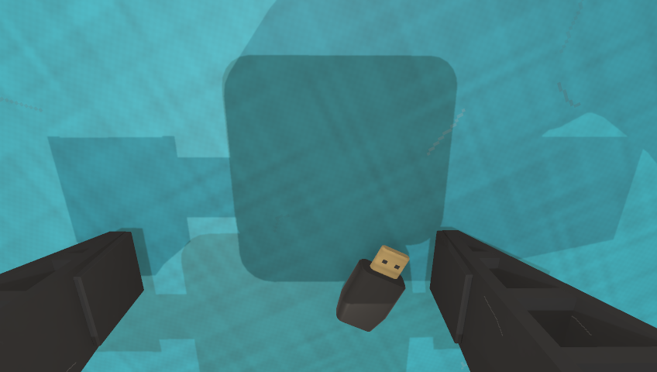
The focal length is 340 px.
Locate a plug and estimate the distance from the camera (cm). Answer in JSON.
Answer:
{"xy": [373, 289], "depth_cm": 8.9}

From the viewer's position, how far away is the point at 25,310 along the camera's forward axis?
5.7 cm

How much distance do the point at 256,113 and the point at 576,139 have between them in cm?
7.8

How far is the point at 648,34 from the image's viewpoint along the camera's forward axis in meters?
0.075

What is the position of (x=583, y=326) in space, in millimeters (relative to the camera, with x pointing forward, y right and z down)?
(58, 43, 24)

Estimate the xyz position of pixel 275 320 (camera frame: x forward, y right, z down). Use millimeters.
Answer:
(101, -16, 40)

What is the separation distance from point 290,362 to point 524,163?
0.290 ft

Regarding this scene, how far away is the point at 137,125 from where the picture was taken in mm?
81

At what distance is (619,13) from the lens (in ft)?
0.243

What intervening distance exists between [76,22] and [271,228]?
0.206 feet

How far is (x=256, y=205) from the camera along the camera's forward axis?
0.088 m

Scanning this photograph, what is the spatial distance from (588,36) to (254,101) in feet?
0.249

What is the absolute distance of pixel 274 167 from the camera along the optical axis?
0.278 ft

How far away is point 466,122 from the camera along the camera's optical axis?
0.082m

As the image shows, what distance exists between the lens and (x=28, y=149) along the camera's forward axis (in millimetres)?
83
